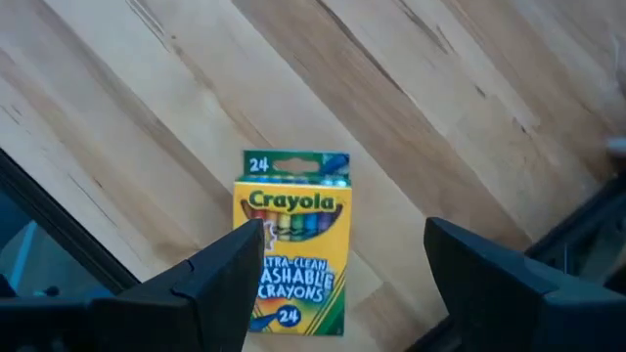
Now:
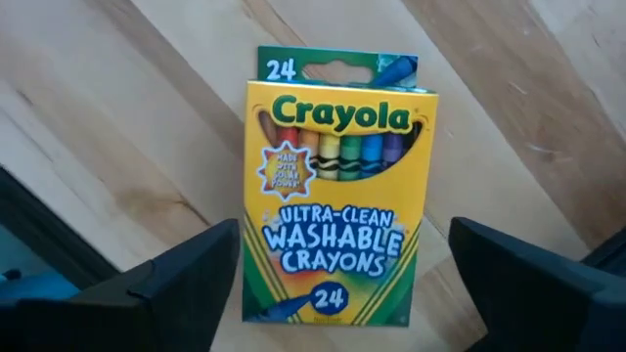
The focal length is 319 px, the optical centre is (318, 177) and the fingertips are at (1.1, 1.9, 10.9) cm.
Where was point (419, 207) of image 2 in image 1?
[343, 258]
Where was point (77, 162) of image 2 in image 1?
[131, 226]
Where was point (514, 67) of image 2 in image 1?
[416, 157]
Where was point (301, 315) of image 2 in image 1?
[271, 327]
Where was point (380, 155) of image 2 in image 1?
[316, 226]
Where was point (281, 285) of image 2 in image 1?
[257, 306]
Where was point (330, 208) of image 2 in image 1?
[286, 258]
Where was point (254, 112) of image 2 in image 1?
[238, 201]
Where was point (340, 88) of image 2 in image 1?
[290, 185]
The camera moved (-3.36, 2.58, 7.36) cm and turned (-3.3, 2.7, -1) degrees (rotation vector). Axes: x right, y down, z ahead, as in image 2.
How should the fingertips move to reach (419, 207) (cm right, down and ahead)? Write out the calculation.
In image 1: (343, 258)
Lens distortion: small
Corrected for the turn = (343, 258) rotated by (3.3, -2.7, 1) degrees = (326, 239)
Disparity in x = 326 − 419 = -93 px
Pixels from centre = 326 − 318 = 8 px
Depth = (focal length × move right − pixels from centre × move ahead) / disparity = (319 × (-3.36) − 8 × 7.36) / (-93) = (-1071.84 − 58.88) / (-93) = -1130.72 / (-93) = 12.2 cm
Right of the camera = (x − centre x) × depth / focal length = (419 − 318) × 12.2 / 319 = 3.9 cm
Down from the camera = (y − centre y) × depth / focal length = (207 − 177) × 12.2 / 319 = 1.1 cm
From the fingertips = (right, down, depth) − fingertips = (3.9, 1.1, 12.2) − (1.1, 1.9, 10.9) = (2.8, -0.8, 1.3) cm
Between the fingers? maybe
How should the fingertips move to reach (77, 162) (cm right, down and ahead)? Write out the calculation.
In image 1: (131, 226)
Lens distortion: small
Corrected for the turn = (131, 226) rotated by (3.3, -2.7, 1) degrees = (111, 205)
Disparity in y = 205 − 162 = 43 px
Pixels from centre = 205 − 177 = 28 px
Depth = (focal length × move down − pixels from centre × move ahead) / disparity = (319 × 2.58 − 28 × 7.36) / 43 = (823.02 − 206.08) / 43 = 616.94 / 43 = 14.3 cm
Right of the camera = (x − centre x) × depth / focal length = (77 − 318) × 14.3 / 319 = -10.8 cm
Down from the camera = (y − centre y) × depth / focal length = (162 − 177) × 14.3 / 319 = -0.7 cm
From the fingertips = (right, down, depth) − fingertips = (-10.8, -0.7, 14.3) − (1.1, 1.9, 10.9) = (-11.9, -2.6, 3.4) cm
Between the fingers? no
